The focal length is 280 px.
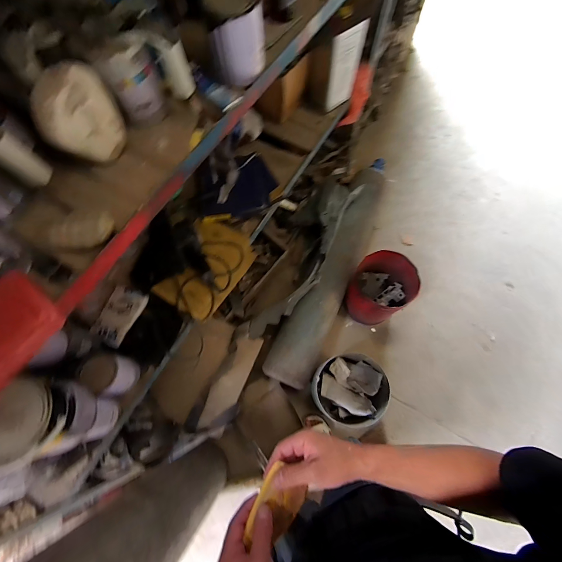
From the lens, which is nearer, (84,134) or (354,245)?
(84,134)

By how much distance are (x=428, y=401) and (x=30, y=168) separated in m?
1.551

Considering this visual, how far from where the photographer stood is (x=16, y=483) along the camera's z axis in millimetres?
618

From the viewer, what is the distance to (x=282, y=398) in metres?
1.254

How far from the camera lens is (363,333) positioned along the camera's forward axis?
4.527ft

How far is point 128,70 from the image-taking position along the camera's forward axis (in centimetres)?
47.7

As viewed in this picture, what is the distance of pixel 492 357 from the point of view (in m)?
1.369

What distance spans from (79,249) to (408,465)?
0.577 m

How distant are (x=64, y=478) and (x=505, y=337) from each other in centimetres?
184.9

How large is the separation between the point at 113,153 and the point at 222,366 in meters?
0.856

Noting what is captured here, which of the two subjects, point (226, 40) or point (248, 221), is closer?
point (226, 40)

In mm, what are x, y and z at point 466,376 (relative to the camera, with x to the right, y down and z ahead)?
(915, 474, 1371)

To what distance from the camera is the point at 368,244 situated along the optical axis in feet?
5.109

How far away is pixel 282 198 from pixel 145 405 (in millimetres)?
912

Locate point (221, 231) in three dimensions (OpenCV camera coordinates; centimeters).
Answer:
(-21.2, -17.5, 100.8)

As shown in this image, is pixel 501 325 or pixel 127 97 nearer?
pixel 127 97

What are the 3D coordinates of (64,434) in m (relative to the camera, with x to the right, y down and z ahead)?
(-0.458, 0.325, 0.601)

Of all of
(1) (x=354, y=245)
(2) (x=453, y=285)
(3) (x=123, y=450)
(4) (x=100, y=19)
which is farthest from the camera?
(2) (x=453, y=285)

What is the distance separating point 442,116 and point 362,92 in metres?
1.045

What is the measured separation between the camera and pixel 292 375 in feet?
3.699

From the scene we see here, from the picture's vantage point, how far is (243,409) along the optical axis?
122.8 centimetres

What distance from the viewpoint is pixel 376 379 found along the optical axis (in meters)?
1.081

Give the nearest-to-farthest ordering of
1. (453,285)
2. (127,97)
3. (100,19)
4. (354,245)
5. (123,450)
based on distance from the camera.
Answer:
(100,19) < (127,97) < (123,450) < (354,245) < (453,285)
